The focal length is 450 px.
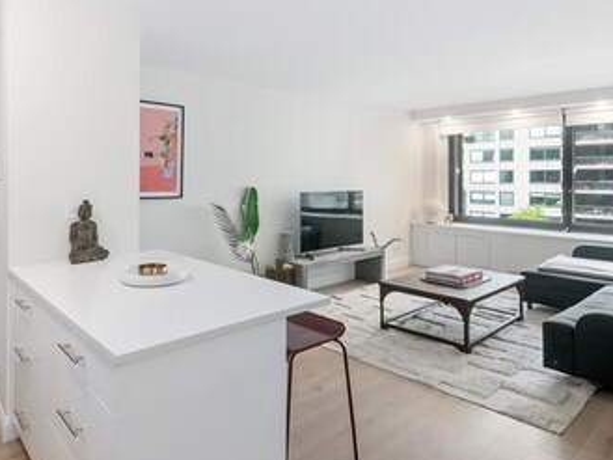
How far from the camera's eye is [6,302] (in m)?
2.14

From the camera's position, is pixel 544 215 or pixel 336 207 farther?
pixel 544 215

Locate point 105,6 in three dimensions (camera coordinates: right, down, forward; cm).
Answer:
(-113, -126, 225)

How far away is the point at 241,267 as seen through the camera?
467 cm

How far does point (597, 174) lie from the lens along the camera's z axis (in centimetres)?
601

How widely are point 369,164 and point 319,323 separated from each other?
4317 mm

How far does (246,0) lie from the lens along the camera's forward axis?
2408 millimetres

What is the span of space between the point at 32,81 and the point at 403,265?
18.9 feet

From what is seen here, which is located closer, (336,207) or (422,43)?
(422,43)

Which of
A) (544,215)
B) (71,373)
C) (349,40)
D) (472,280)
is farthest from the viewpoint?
(544,215)

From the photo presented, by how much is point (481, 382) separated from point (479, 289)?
0.95m

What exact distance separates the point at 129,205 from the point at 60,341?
1.13 metres

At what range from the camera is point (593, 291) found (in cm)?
438

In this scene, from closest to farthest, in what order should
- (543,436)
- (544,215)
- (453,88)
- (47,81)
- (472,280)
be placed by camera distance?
(47,81), (543,436), (472,280), (453,88), (544,215)

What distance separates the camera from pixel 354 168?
6007mm

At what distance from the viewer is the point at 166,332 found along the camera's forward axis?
1.30m

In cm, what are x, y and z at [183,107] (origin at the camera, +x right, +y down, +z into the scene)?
(-116, -115, 395)

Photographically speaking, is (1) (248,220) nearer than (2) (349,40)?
No

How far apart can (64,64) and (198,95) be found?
2.00m

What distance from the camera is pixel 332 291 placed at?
17.4ft

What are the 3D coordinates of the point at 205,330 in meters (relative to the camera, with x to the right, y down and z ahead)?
(-0.31, 0.29, 1.33)

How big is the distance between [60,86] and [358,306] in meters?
3.47

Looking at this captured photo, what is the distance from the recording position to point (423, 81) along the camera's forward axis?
4785 mm
